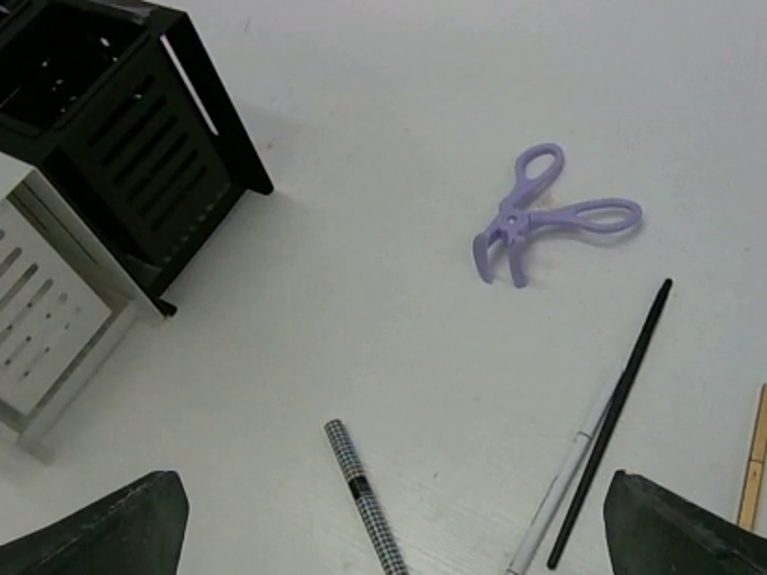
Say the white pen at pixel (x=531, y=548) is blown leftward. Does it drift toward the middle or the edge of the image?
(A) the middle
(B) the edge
(A)
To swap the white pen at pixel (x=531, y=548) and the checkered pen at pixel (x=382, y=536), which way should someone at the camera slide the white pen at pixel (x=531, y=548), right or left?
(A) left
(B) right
(A)
